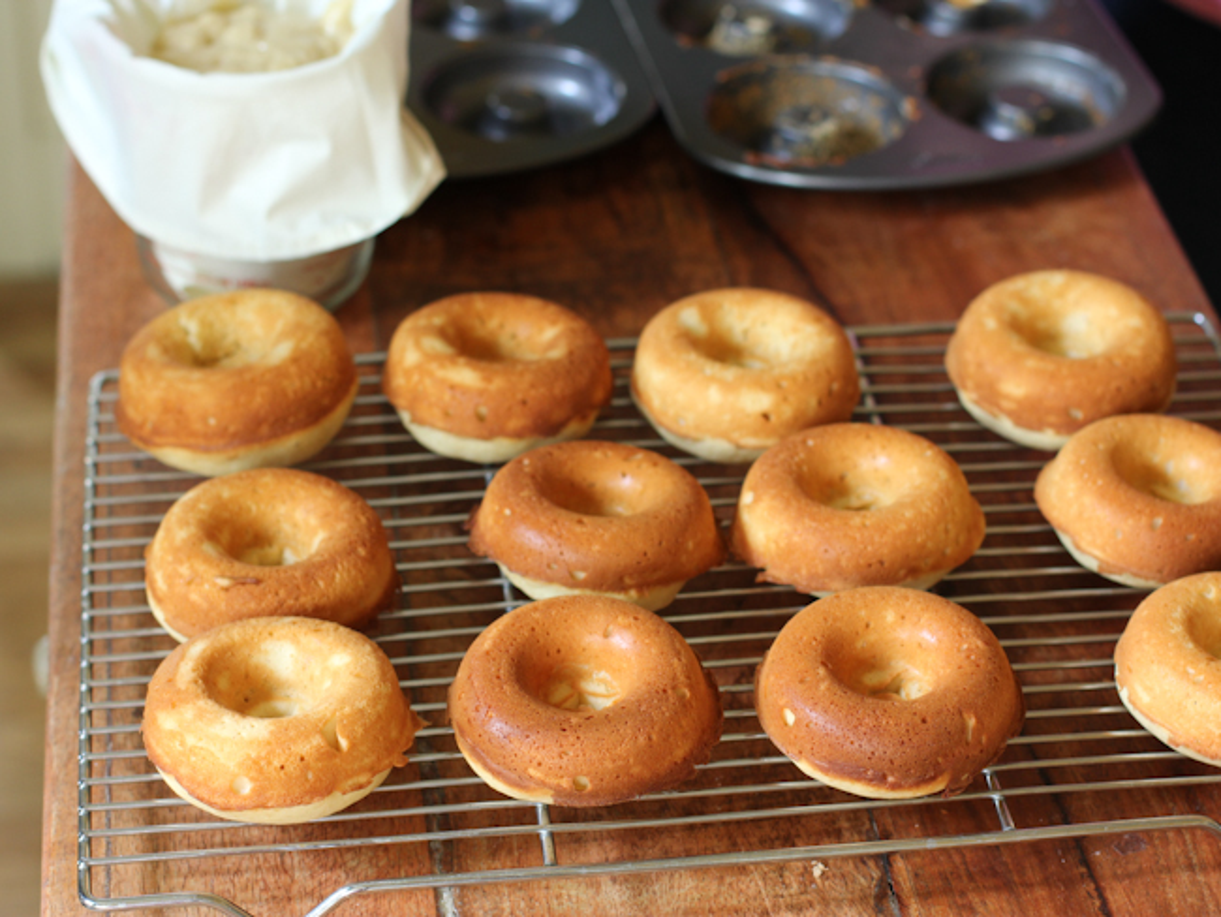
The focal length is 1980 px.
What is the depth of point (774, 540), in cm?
66.2
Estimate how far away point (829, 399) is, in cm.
71.8
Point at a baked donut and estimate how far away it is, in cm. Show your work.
Position in the image: (277, 720)
Endpoints: (141, 724), (416, 716)
Apparent span = sqrt((416 - 141)^2 + (724 - 716)^2) = 275 px
Actual span ≈ 8.2 cm
Depth = focal length * actual span / apparent span = 1980 * 8.2 / 275 = 59.0 cm
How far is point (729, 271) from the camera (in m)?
0.841
